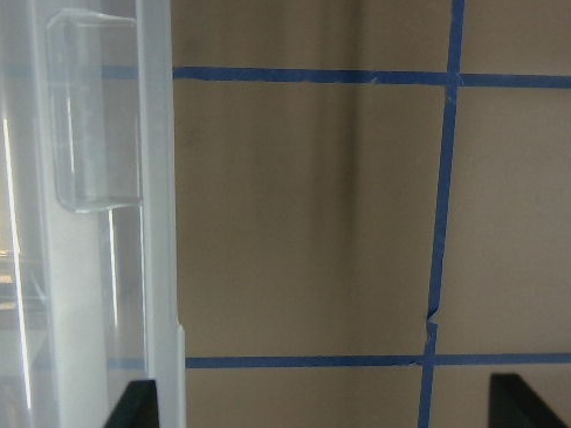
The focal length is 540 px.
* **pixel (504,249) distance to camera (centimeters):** 46.1
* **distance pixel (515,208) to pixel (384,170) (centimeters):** 11.6
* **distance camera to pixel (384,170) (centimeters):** 43.7
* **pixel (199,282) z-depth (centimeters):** 44.7
